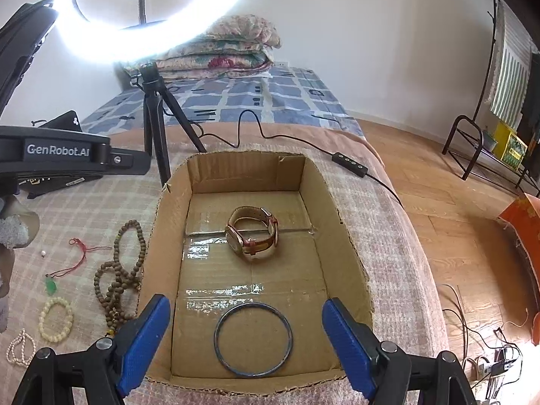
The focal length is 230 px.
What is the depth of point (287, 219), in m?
0.286
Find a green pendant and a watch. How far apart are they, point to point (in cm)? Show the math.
Green pendant: at (51, 288), depth ~ 22.2 cm
Watch: at (242, 246), depth ~ 23.8 cm
Gap in the image plane ~ 25.7 cm
Depth gap = 23.8 - 22.2 = 1.6 cm
Distance = sqrt(gap in the image plane**2 + depth gap**2) = sqrt(25.7**2 + 1.6**2) = 25.7 cm
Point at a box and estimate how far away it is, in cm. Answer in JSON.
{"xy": [192, 265], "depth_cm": 24.8}
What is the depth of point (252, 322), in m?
0.204
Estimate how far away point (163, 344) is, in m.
0.174
